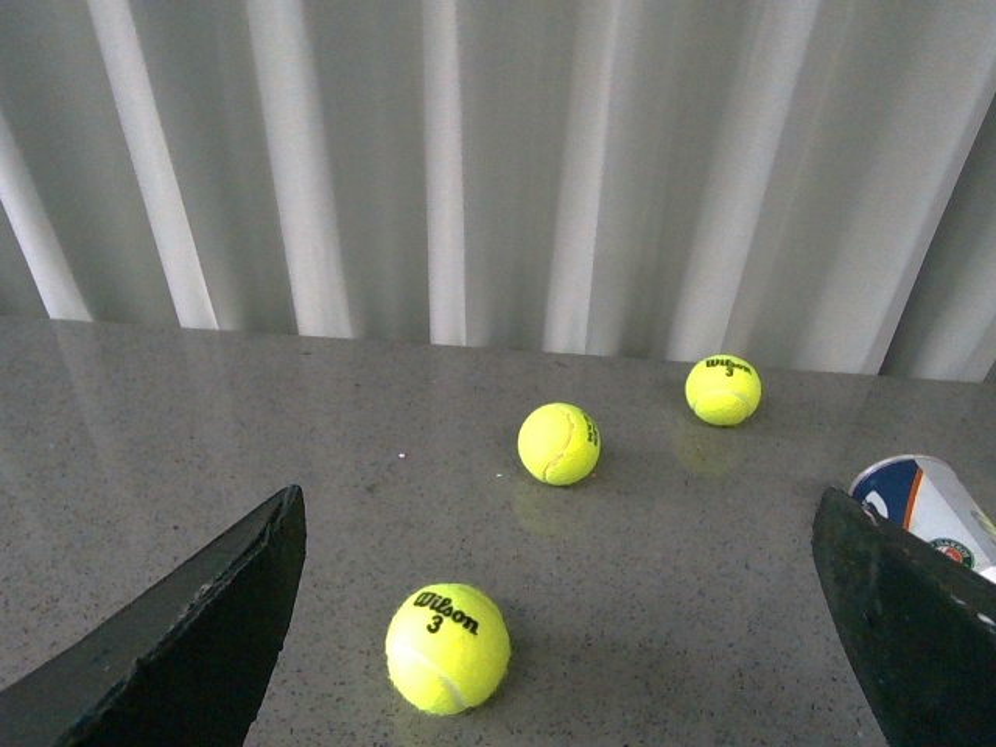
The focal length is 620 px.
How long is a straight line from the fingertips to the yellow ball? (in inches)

It measures 9.8 in.

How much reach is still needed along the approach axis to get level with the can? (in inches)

About 7.6 in.

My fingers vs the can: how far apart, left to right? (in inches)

9.4 in to the right to line up with the can.

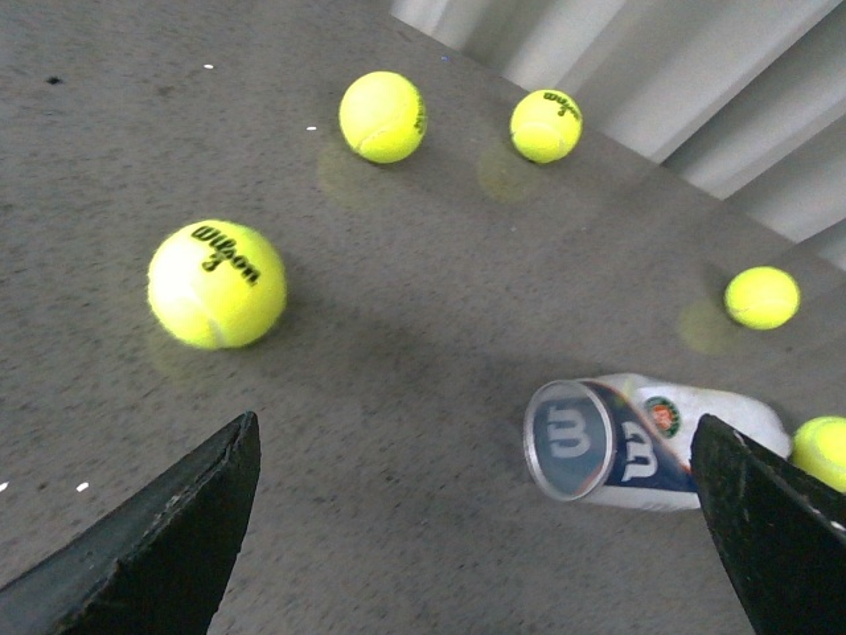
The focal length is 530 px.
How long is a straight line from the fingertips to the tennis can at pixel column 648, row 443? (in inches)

It measures 10.1 in.

